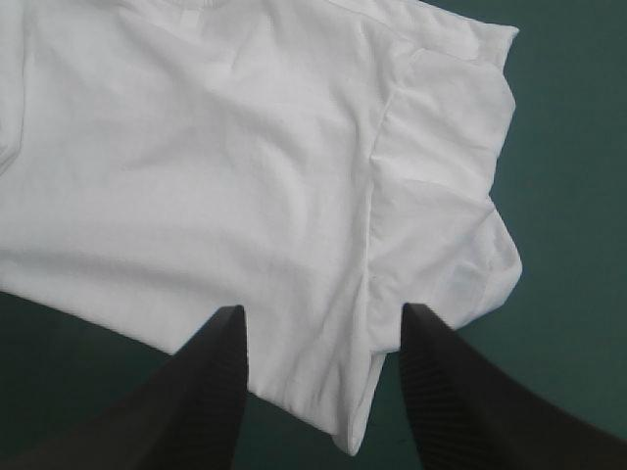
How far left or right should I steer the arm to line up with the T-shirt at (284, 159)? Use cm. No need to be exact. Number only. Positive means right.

-2

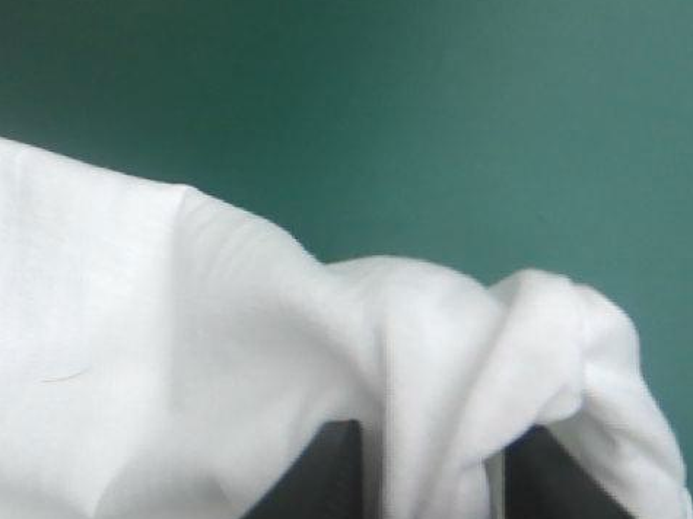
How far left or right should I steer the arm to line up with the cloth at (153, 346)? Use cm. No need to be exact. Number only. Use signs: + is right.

-6

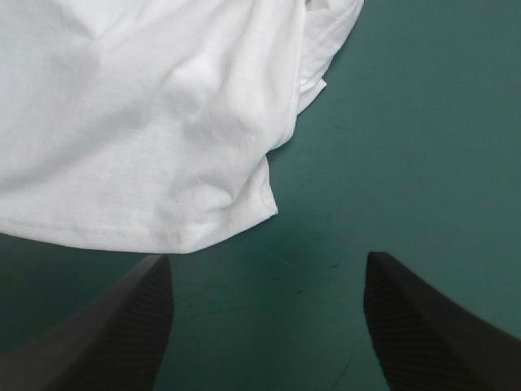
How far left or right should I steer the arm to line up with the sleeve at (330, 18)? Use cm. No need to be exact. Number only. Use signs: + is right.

5

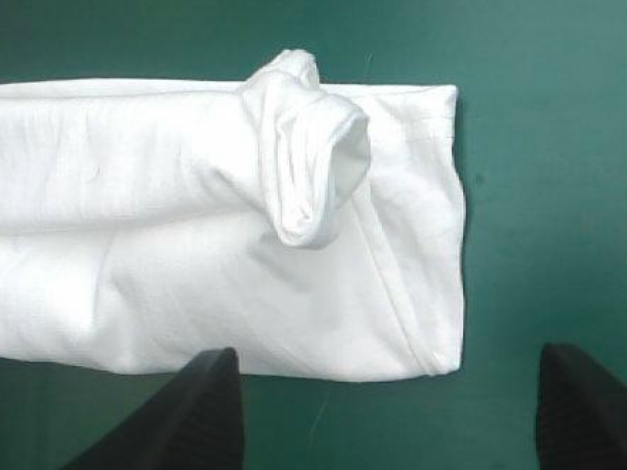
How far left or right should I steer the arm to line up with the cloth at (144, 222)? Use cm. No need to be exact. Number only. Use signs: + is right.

-9

